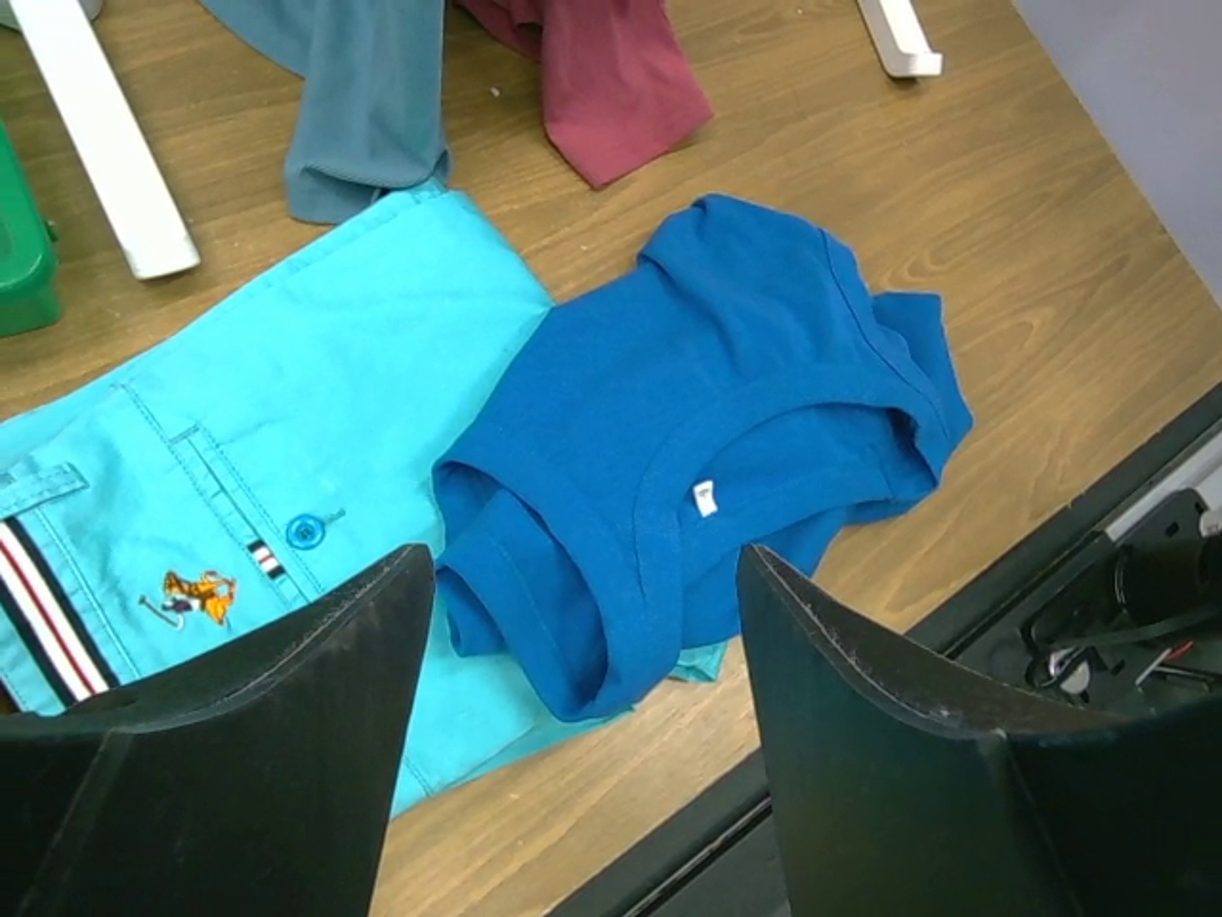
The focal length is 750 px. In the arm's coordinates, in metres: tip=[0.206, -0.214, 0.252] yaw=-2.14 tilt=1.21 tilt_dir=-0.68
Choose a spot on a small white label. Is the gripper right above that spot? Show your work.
Small white label: pixel (701, 491)
Going straight down, the gripper lands at: (474, 641)
Offset right in the picture ≈ 0.106 m
Offset up in the picture ≈ 0.075 m
Picture right, in the arm's axes = (cos(yaw), sin(yaw)) = (cos(-2.14), sin(-2.14)) = (-0.539, -0.842)
Picture up, in the arm's axes = (-sin(yaw), cos(yaw)) = (0.842, -0.539)
Move = offset right × picture right + offset up × picture up = 0.106 × (-0.539, -0.842) + 0.075 × (0.842, -0.539) = (0.006, -0.130) m
New position = tip + move = (0.206, -0.214) + (0.006, -0.130) = (0.212, -0.344) m
Length of the move = √(0.006² + (-0.130)²) = 0.130 m
Lined up (within 0.02 m)? 0.130 ≥ 0.02, so no
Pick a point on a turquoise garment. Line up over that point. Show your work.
Turquoise garment: pixel (243, 467)
Going straight down, the gripper lands at: (474, 641)
Offset right in the picture ≈ -0.104 m
Offset up in the picture ≈ 0.076 m
Picture right, in the arm's axes = (cos(yaw), sin(yaw)) = (cos(-2.14), sin(-2.14)) = (-0.539, -0.842)
Picture up, in the arm's axes = (-sin(yaw), cos(yaw)) = (0.842, -0.539)
Move = offset right × picture right + offset up × picture up = -0.104 × (-0.539, -0.842) + 0.076 × (0.842, -0.539) = (0.120, 0.047) m
New position = tip + move = (0.206, -0.214) + (0.120, 0.047) = (0.326, -0.167) m
Length of the move = √(0.120² + 0.047²) = 0.129 m
Lined up to begin with (within 0.02 m)? 0.129 ≥ 0.02, so no
